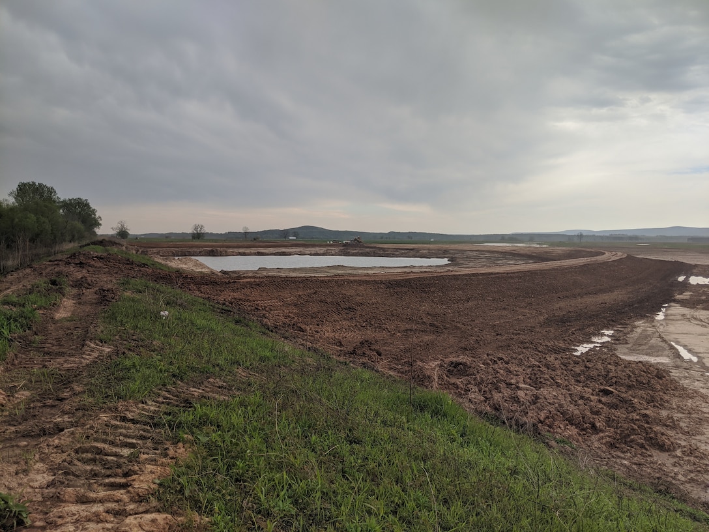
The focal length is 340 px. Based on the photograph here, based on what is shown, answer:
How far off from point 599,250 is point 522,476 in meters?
78.9

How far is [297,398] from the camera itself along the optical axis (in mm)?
5203

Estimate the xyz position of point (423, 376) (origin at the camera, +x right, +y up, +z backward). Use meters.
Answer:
(1.86, -2.97, -9.20)

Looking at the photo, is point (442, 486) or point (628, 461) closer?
point (442, 486)

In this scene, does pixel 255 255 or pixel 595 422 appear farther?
pixel 255 255

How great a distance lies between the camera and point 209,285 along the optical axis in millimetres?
18141

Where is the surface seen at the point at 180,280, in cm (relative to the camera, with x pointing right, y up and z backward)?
(-911, -73, -1792)

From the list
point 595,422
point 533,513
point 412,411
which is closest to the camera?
point 533,513

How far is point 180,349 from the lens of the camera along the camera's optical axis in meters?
6.78

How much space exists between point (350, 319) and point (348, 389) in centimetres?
912

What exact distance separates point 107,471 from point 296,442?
71.4 inches

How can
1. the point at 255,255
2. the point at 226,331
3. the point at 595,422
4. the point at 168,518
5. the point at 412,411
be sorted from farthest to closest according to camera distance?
the point at 255,255, the point at 226,331, the point at 595,422, the point at 412,411, the point at 168,518

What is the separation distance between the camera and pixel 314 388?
19.7 ft

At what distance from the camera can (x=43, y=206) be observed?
3011 cm

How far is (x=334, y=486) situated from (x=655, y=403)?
9000mm

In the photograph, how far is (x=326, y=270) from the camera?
3066 cm

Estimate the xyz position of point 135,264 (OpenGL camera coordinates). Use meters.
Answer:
(-13.21, 0.10, -20.64)

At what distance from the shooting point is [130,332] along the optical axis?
7.27m

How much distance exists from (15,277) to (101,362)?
14390 mm

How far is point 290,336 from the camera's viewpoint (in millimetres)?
11727

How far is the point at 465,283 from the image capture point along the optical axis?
2334 cm

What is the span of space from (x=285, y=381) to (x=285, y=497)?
2.98m

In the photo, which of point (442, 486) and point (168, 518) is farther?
point (442, 486)
